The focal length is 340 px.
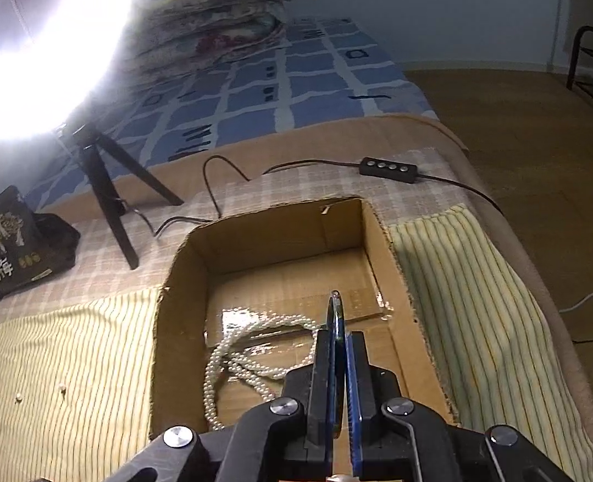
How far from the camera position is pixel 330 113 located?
56.6cm

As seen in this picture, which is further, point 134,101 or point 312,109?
point 134,101

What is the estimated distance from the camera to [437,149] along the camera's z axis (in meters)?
0.42

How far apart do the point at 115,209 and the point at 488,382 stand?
0.42 meters

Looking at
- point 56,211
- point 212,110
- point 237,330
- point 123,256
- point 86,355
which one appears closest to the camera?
point 237,330

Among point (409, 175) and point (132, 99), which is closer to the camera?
point (409, 175)

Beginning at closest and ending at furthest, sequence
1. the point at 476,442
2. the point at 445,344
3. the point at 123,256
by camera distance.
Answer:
the point at 476,442 < the point at 445,344 < the point at 123,256

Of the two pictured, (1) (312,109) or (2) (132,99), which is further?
(2) (132,99)

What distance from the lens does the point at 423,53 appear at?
4.546 feet

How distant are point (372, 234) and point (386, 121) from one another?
29.4 centimetres

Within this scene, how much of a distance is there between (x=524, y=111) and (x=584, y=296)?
875 mm

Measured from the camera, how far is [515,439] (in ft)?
0.19

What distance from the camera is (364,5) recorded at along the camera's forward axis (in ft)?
4.03

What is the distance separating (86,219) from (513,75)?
183.8cm

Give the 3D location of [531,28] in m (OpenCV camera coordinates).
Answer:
(1.185, -1.138, 1.190)

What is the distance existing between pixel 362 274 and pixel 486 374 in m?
0.14

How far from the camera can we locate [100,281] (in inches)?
14.84

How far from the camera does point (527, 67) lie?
134.7cm

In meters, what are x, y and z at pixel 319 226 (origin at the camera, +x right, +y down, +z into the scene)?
(0.020, -0.013, 0.302)

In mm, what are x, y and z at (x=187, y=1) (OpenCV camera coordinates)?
(-345, -705, 784)

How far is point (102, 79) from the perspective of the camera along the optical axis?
36.39 inches

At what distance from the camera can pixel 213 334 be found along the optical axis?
0.936ft

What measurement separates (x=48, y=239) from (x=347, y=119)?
0.49m
